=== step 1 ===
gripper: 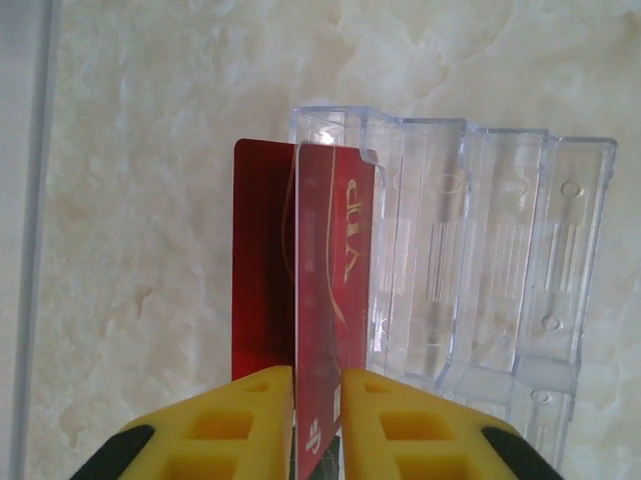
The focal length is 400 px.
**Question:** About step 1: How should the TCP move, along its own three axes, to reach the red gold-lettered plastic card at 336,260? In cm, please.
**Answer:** 0.5 centimetres to the right, then 1.7 centimetres up, then 3.3 centimetres forward

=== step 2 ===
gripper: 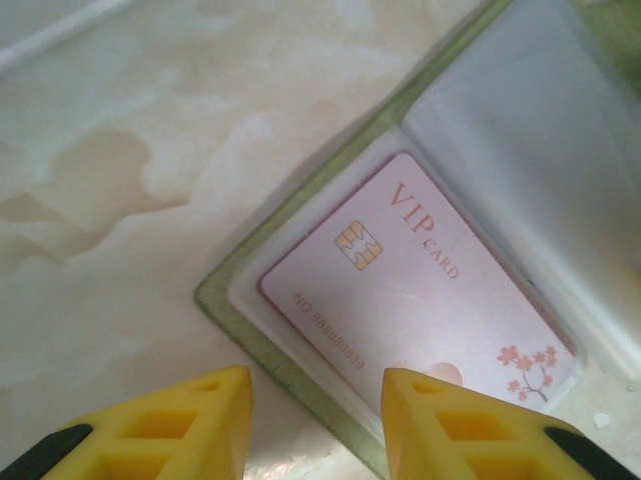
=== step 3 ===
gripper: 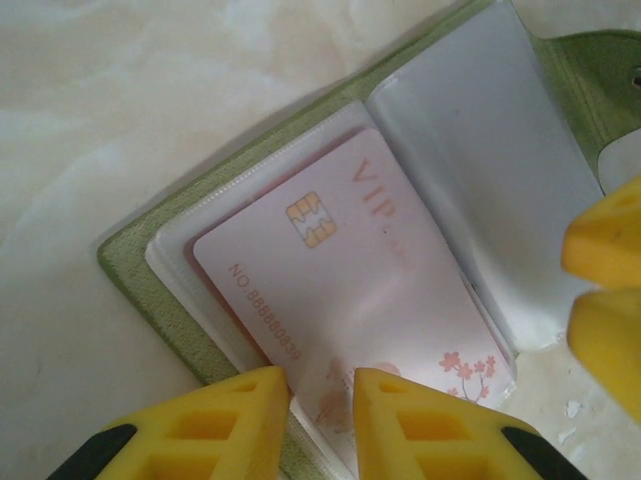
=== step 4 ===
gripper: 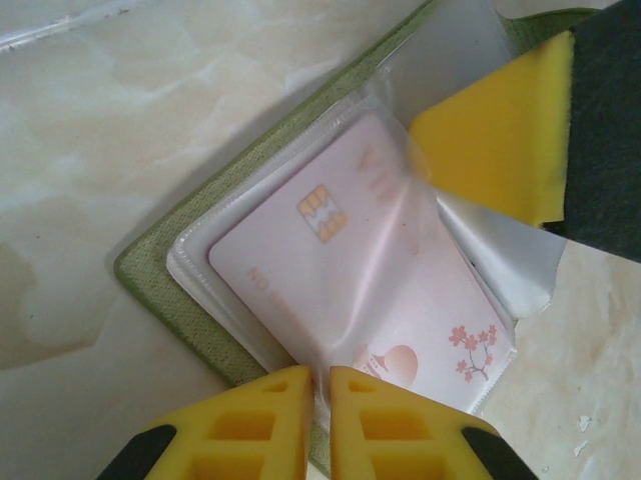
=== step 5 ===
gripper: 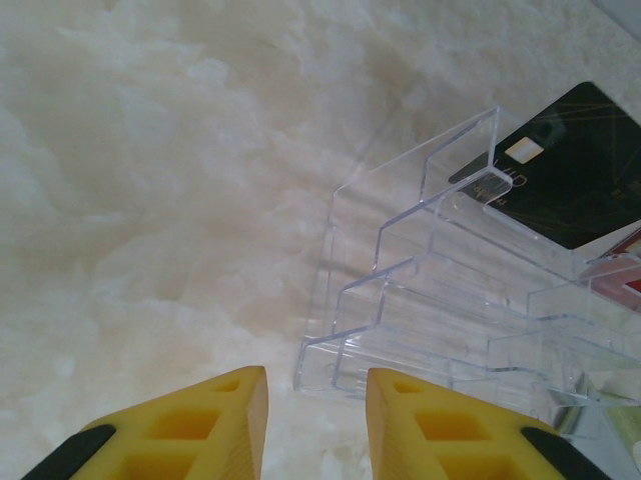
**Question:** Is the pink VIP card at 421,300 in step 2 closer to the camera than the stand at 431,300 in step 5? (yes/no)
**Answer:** Yes

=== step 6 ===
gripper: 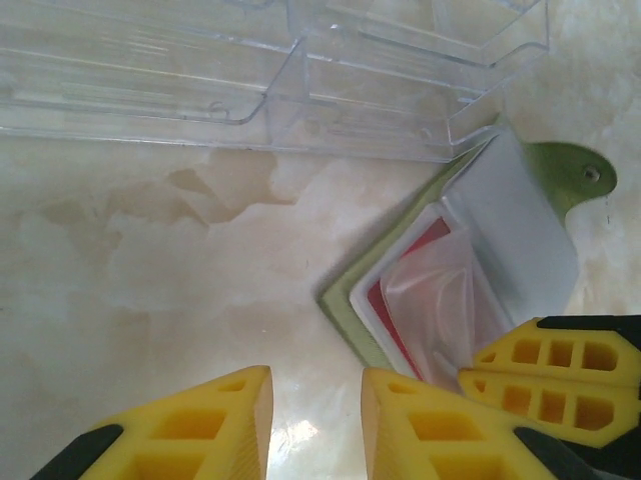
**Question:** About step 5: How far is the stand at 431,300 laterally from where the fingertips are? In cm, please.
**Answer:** 6.7 centimetres to the right

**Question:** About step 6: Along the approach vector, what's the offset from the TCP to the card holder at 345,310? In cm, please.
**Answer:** 5.9 centimetres

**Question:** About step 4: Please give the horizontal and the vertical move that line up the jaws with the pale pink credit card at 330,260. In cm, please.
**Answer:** 0.3 centimetres to the right, then 2.3 centimetres up

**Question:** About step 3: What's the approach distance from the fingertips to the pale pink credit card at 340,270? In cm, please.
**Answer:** 1.4 centimetres

